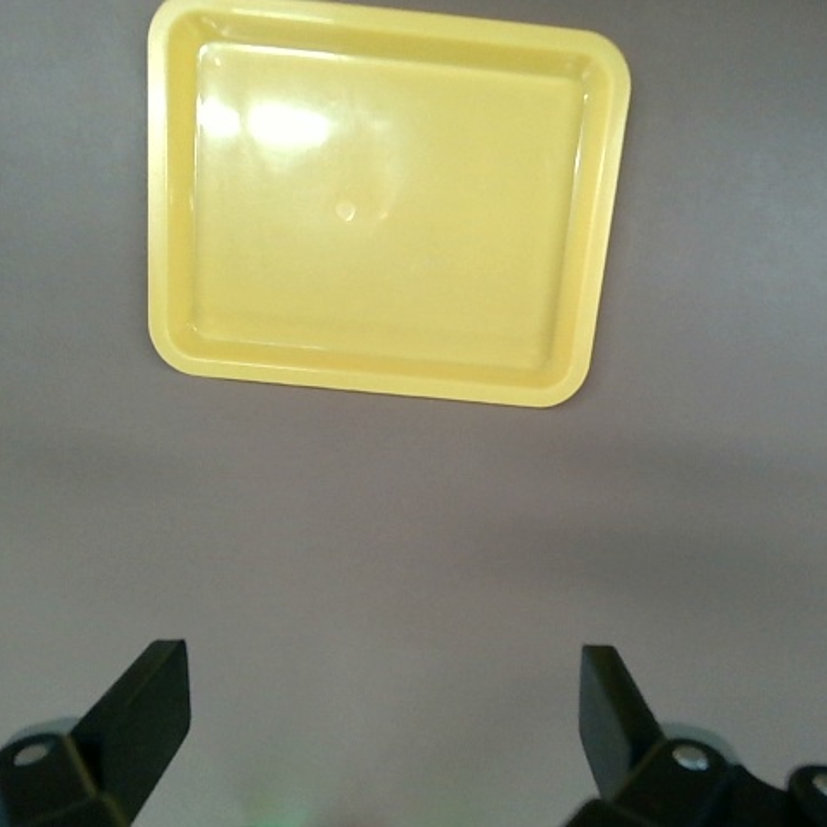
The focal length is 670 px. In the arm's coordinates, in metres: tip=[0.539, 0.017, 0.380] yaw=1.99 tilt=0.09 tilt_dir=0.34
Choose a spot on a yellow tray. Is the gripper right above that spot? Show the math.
Yellow tray: at (383, 181)
Where the gripper would land: (419, 396)
Gap right in the image ≈ -0.026 m
Gap up in the image ≈ 0.161 m
Image right, in the arm's axes = (cos(yaw), sin(yaw)) = (cos(1.99), sin(1.99)) = (-0.407, 0.913)
Image up, in the arm's axes = (-sin(yaw), cos(yaw)) = (-0.913, -0.407)
Move = gap right × image right + gap up × image up = -0.026 × (-0.407, 0.913) + 0.161 × (-0.913, -0.407) = (-0.136, -0.089) m
New position = tip + move = (0.539, 0.017) + (-0.136, -0.089) = (0.403, -0.072) m
Length of the move = √((-0.136)² + (-0.089)²) = 0.163 m
Lined up (within 0.02 m)? 0.163 ≥ 0.02, so no
